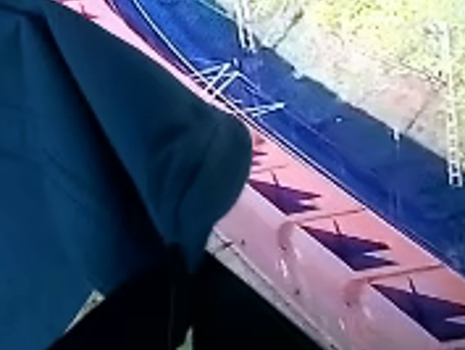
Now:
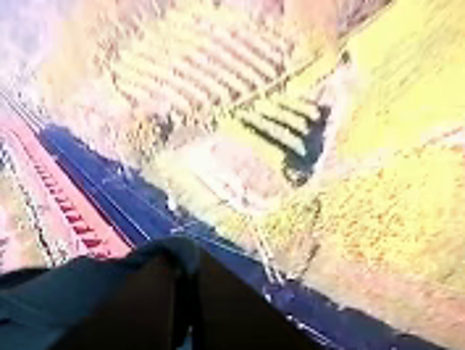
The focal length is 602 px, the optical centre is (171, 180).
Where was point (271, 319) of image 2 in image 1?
on the gripper
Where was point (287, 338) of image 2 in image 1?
on the gripper
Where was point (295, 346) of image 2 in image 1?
on the gripper
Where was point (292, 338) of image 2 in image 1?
on the gripper
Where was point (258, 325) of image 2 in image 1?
on the gripper
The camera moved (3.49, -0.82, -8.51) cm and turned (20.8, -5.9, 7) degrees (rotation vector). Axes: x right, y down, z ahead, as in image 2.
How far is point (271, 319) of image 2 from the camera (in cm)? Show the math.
In image 1: it moves with the camera, so can't triangulate
Depth: about 13.9 cm
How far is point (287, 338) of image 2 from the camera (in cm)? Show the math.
In image 1: it moves with the camera, so can't triangulate
Depth: about 13.2 cm
